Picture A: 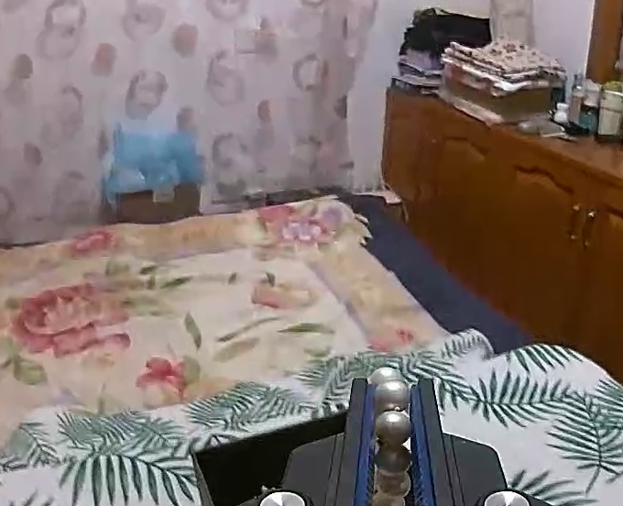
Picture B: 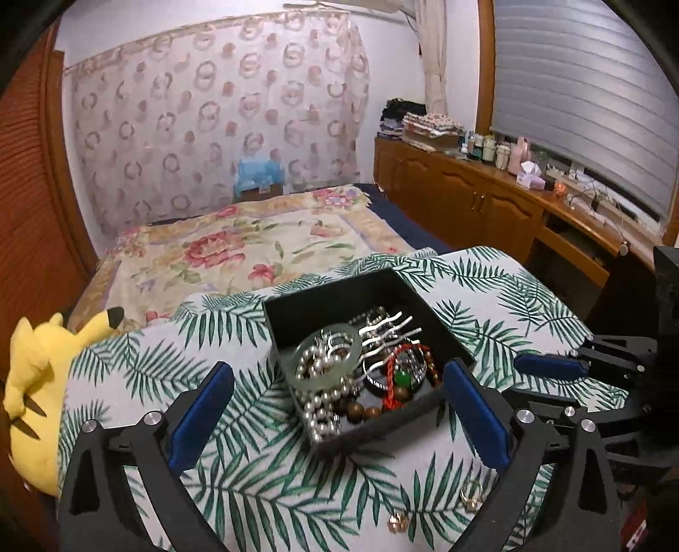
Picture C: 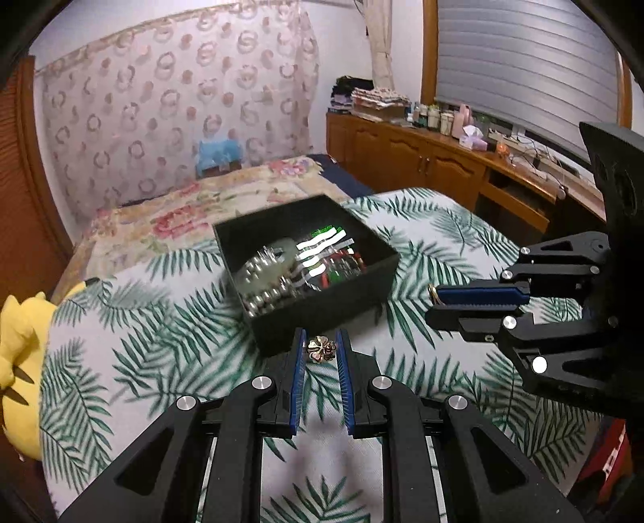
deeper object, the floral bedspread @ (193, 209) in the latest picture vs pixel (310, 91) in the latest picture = pixel (310, 91) in the latest picture
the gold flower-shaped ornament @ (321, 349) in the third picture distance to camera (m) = 0.13
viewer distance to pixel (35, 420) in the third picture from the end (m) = 0.72
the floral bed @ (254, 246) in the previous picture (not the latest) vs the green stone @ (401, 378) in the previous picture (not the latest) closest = green stone
